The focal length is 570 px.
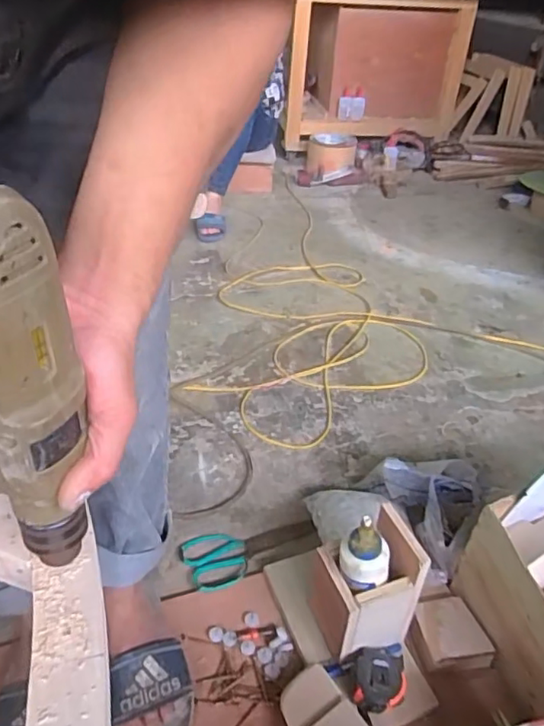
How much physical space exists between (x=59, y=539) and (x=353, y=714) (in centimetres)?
52.5

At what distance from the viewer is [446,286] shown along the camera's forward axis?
5.651 ft

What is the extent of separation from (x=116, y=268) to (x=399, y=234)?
1810 millimetres

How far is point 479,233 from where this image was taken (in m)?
2.073

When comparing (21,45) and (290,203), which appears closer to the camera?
(21,45)

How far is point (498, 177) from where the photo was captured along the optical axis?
2.488m

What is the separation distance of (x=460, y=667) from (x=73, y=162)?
2.584 ft

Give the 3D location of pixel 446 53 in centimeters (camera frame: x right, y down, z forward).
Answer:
(77.4, -137.3, 250.6)

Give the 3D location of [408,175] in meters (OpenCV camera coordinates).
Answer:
(0.579, -0.795, 2.414)

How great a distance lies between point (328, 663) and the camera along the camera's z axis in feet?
2.539

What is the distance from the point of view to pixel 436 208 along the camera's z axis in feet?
7.307

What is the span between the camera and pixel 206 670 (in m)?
0.789

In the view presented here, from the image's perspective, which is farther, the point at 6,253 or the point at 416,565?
the point at 416,565

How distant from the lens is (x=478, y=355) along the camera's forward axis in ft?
4.887

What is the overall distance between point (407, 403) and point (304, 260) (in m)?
0.698

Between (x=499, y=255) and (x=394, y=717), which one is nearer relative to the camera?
(x=394, y=717)

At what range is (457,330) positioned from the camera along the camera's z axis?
1545mm

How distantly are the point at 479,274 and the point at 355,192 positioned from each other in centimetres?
75.0

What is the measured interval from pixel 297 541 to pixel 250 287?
887mm

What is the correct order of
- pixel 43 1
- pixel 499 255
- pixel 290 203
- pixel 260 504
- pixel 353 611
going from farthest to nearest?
pixel 290 203 > pixel 499 255 > pixel 260 504 > pixel 353 611 > pixel 43 1

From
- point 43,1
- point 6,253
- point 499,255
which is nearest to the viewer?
point 6,253

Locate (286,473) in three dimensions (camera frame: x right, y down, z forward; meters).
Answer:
(0.027, 0.209, 1.105)

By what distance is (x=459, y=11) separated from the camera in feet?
8.027
